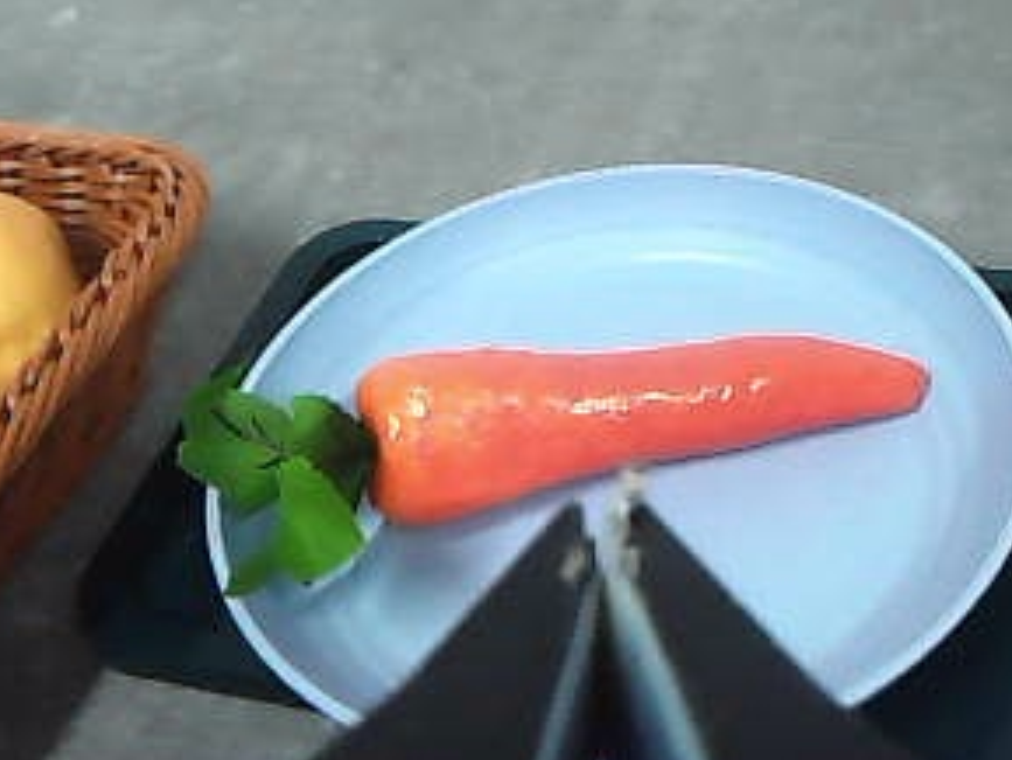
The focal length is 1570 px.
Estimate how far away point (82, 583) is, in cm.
39.8
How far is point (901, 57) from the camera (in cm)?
52.9
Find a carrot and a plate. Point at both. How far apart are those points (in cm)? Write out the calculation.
Carrot: at (477, 429), depth ≈ 36.9 cm
Plate: at (859, 541), depth ≈ 36.6 cm
Difference across the image ≈ 9.2 cm
Depth difference = 36.9 − 36.6 = 0.3 cm
Total distance = √(difference across the image² + depth difference²) = √(9.2² + 0.3²) = 9.2 cm
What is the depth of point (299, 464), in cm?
33.6
